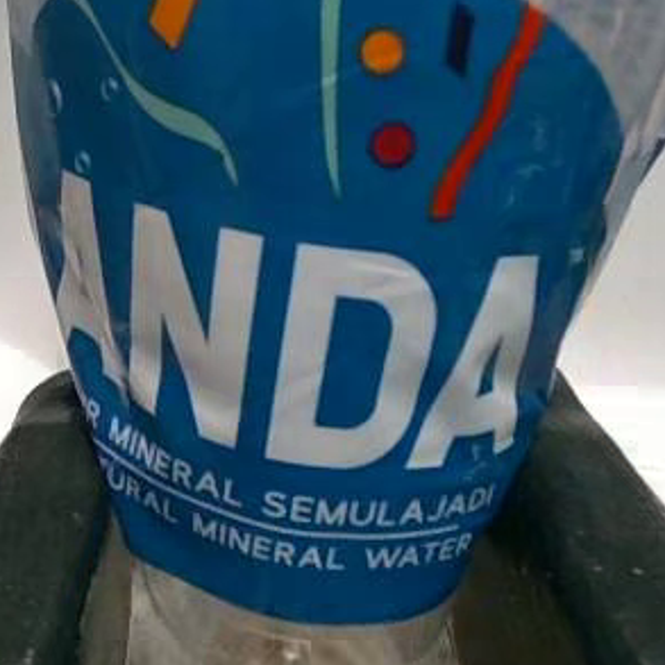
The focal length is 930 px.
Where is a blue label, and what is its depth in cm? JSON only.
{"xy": [350, 382], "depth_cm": 6.0}
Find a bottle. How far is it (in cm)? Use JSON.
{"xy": [316, 278], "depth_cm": 5.8}
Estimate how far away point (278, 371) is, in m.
0.06
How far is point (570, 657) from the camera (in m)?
0.06
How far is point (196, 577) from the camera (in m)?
0.07
